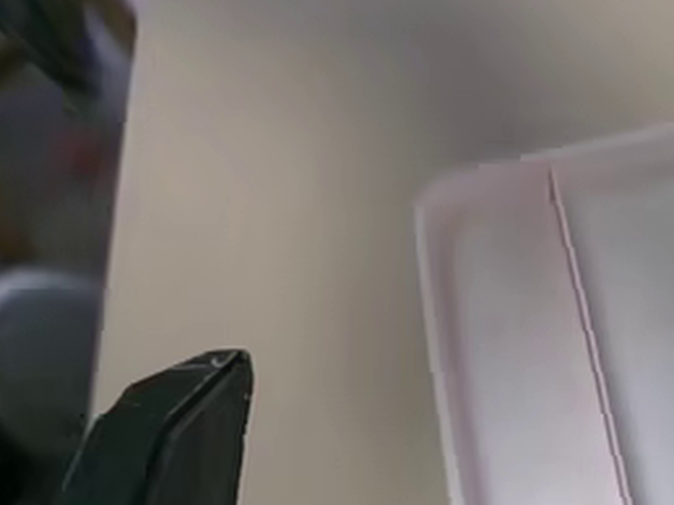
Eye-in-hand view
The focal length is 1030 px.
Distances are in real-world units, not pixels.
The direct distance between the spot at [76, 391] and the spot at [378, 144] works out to 0.216 m.
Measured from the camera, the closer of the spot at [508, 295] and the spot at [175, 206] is the spot at [508, 295].
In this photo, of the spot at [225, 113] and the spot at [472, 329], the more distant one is the spot at [225, 113].
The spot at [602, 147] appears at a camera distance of 0.266 m.
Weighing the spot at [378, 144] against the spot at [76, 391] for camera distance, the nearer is the spot at [378, 144].
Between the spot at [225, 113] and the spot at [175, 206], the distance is 0.034 m.
